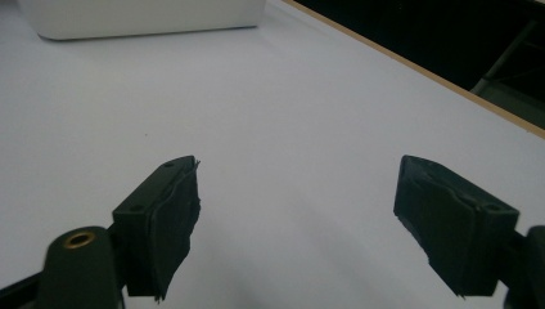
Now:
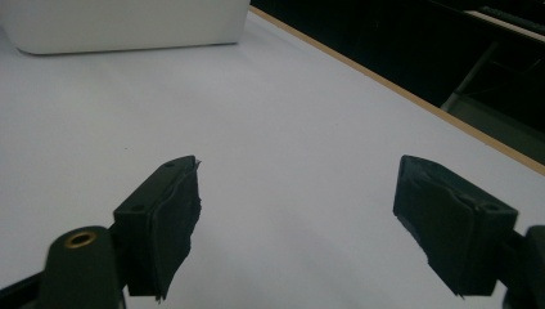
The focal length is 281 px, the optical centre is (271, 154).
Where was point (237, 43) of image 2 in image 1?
[257, 26]
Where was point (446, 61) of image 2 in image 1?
[475, 44]
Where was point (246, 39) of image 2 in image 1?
[265, 22]
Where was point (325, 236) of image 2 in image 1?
[357, 230]
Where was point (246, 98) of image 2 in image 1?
[267, 83]
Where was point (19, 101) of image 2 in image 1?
[39, 87]
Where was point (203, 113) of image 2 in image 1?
[224, 99]
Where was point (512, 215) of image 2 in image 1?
on the gripper
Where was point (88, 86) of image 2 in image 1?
[106, 72]
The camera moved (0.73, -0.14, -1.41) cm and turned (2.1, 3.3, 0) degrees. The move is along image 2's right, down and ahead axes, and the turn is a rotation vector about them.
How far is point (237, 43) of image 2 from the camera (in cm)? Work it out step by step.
In image 1: (257, 26)
Lens distortion: small
Without the rotation = (257, 26) rotated by (-2.1, -3.3, 0) degrees = (241, 38)
Disparity in y = 38 − 43 = -5 px, too small to triangulate
Depth ≈ 42.1 cm
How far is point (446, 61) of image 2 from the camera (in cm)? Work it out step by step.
In image 1: (475, 44)
Lens distortion: small
Without the rotation = (475, 44) rotated by (-2.1, -3.3, 0) degrees = (449, 60)
Disparity in x = 449 − 446 = 3 px, too small to triangulate
Depth ≈ 161.2 cm
